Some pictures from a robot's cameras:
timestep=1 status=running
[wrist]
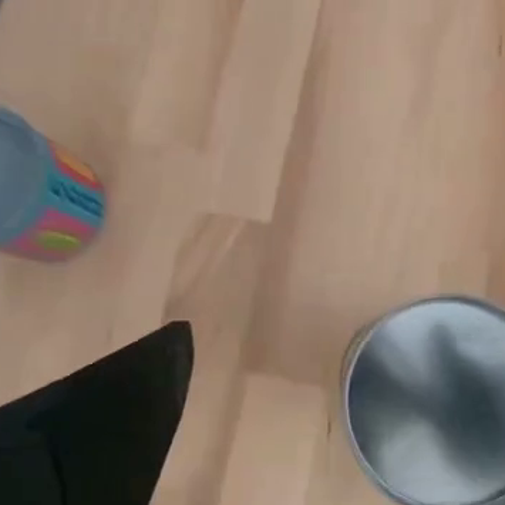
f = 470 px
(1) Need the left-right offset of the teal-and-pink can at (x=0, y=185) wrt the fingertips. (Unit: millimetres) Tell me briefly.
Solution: 153 mm left, more or less.
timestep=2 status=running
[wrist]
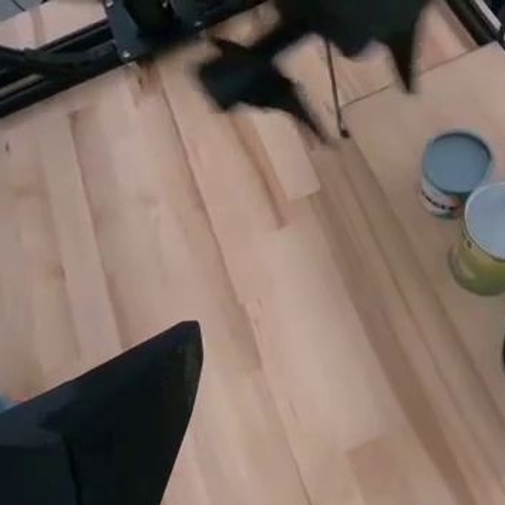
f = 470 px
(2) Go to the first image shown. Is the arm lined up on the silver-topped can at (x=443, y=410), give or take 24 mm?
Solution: No
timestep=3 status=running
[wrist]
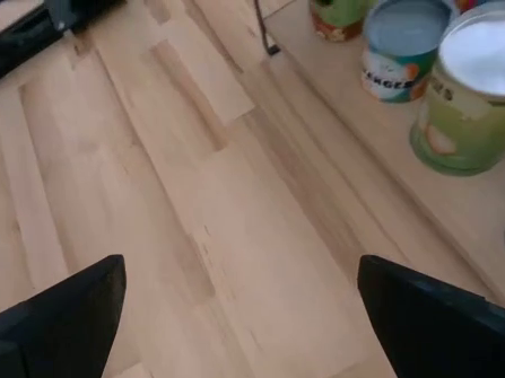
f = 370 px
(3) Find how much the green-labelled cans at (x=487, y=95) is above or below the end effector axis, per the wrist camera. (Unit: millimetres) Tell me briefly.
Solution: 42 mm up in the tool frame.
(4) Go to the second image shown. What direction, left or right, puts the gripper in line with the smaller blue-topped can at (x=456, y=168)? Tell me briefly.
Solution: Right.
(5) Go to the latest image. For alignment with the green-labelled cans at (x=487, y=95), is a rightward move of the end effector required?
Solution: Yes
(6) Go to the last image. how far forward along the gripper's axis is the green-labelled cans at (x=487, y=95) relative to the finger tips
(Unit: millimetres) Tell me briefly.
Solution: Approx. 114 mm.
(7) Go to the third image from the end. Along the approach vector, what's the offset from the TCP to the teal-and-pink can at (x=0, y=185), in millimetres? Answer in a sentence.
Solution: The teal-and-pink can at (x=0, y=185) is 109 mm ahead.
